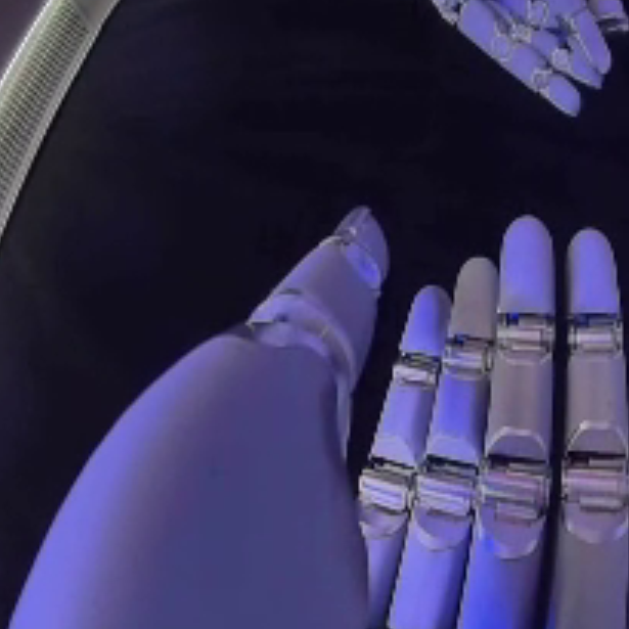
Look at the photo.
1. what depth is the black table at <268, 90> at
(in centimeters) Digits only.
87.0
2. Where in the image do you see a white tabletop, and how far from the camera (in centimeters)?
Not in view
